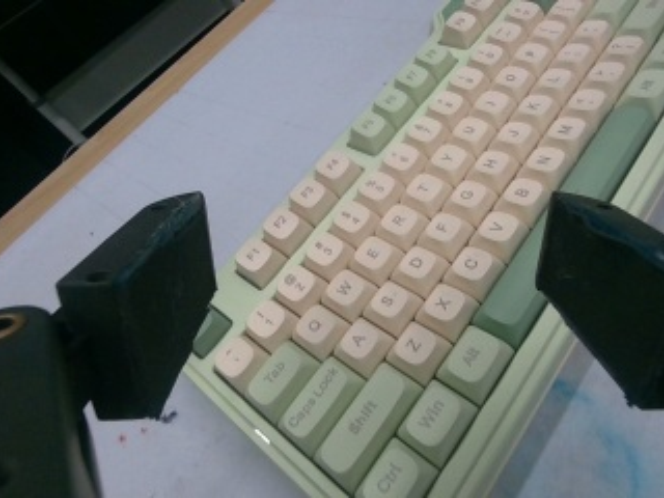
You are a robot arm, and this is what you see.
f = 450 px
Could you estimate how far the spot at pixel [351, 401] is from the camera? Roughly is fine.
160 mm
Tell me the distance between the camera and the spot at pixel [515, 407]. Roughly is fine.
143 mm
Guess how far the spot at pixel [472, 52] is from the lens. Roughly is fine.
241 mm
